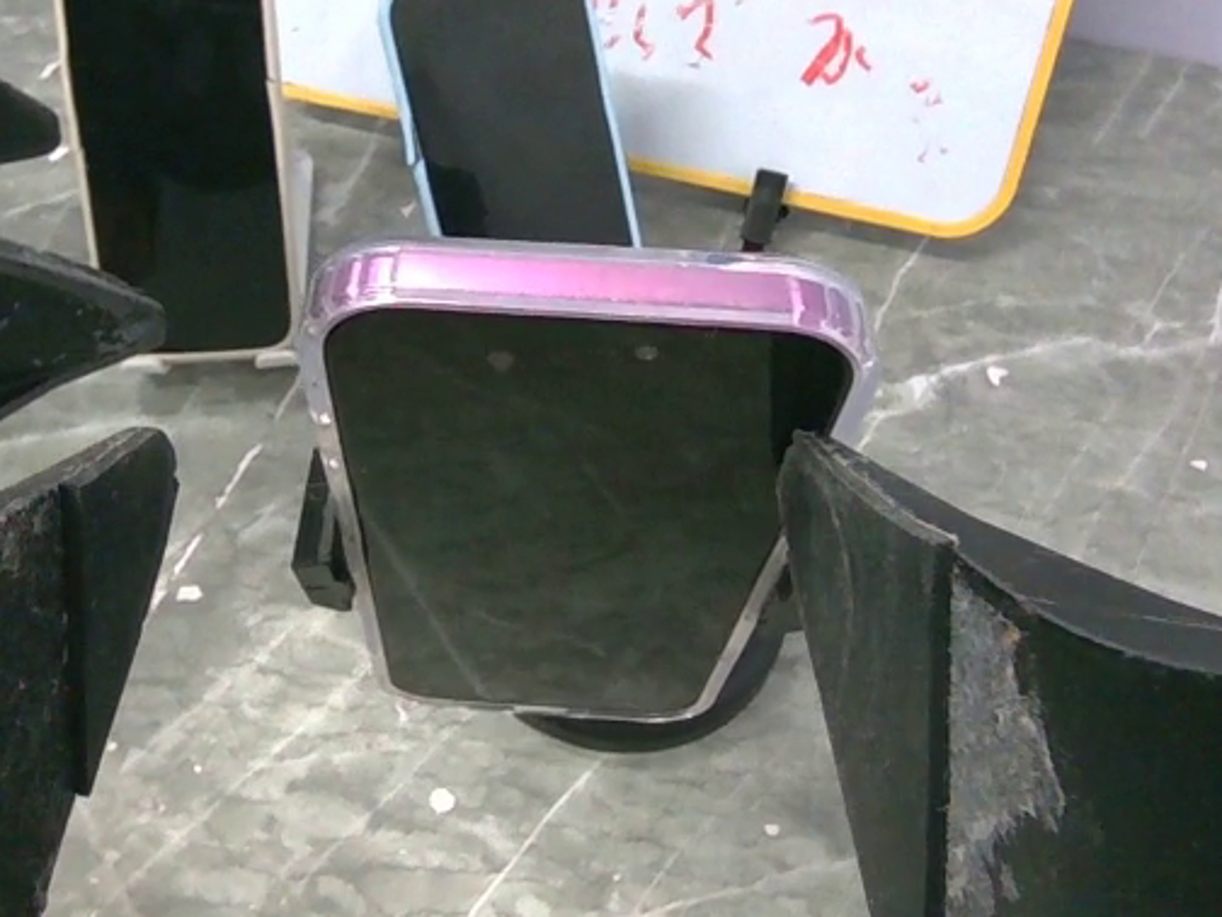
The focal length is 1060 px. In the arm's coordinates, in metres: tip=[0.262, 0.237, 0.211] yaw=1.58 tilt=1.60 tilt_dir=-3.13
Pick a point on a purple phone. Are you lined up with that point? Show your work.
Purple phone: at (568, 391)
Spot straight below the gripper: (504, 872)
Gap right in the picture: about 0.013 m
Gap up in the picture: about 0.009 m
Picture right, in the arm's axes = (cos(yaw), sin(yaw)) = (cos(1.58), sin(1.58)) = (-0.009, 1.000)
Picture up, in the arm's axes = (-sin(yaw), cos(yaw)) = (-1.000, -0.009)
Move = gap right * picture right + gap up * picture up = 0.013 * (-0.009, 1.000) + 0.009 * (-1.000, -0.009) = (-0.009, 0.013) m
Target = tip + move = (0.262, 0.237) + (-0.009, 0.013) = (0.253, 0.250) m
Distance to move = sqrt((-0.009)^2 + 0.013^2) = 0.016 m
Lined up (within 0.02 m)? 0.016 < 0.02, so yes
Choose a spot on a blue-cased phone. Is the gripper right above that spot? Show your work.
Blue-cased phone: at (498, 69)
Spot straight below the gripper: (504, 872)
Gap right in the picture: about -0.003 m
Gap up in the picture: about 0.229 m
Picture right, in the arm's axes = (cos(yaw), sin(yaw)) = (cos(1.58), sin(1.58)) = (-0.009, 1.000)
Picture up, in the arm's axes = (-sin(yaw), cos(yaw)) = (-1.000, -0.009)
Move = gap right * picture right + gap up * picture up = -0.003 * (-0.009, 1.000) + 0.229 * (-1.000, -0.009) = (-0.229, -0.005) m
Target = tip + move = (0.262, 0.237) + (-0.229, -0.005) = (0.033, 0.232) m
Distance to move = sqrt((-0.229)^2 + (-0.005)^2) = 0.229 m
Lined up (within 0.02 m)? 0.229 >= 0.02, so no
